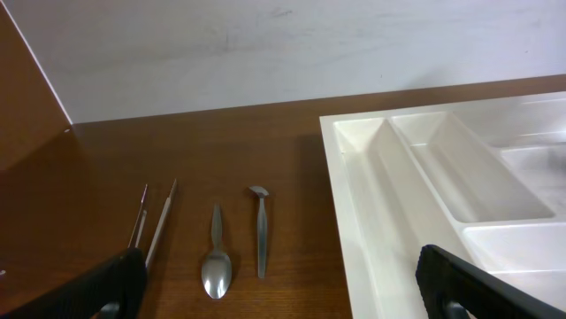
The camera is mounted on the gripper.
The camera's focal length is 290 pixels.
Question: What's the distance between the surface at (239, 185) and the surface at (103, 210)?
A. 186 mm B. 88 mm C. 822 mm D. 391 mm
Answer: A

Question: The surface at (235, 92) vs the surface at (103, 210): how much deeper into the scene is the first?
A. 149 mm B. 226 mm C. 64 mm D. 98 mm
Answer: B

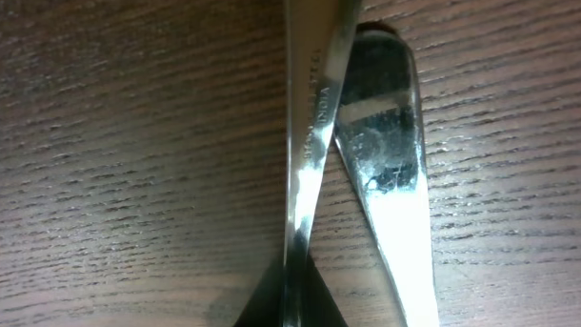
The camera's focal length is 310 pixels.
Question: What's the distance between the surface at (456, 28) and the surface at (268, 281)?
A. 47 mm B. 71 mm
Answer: B

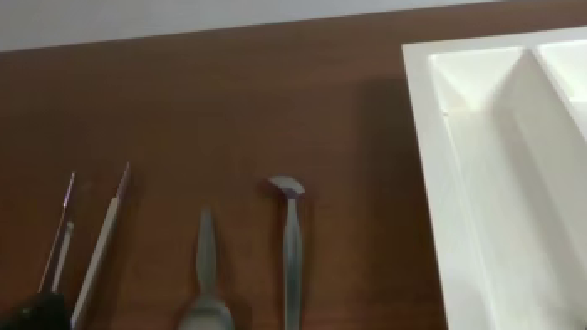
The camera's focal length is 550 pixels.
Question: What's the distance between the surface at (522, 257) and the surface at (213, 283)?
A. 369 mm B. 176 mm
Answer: B

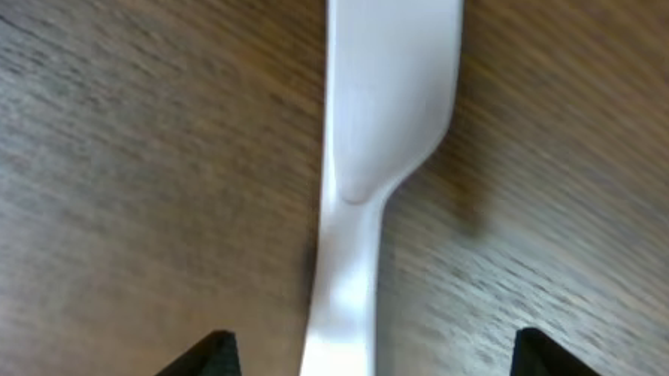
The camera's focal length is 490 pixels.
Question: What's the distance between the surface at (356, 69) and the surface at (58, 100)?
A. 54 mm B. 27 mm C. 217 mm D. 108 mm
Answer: A

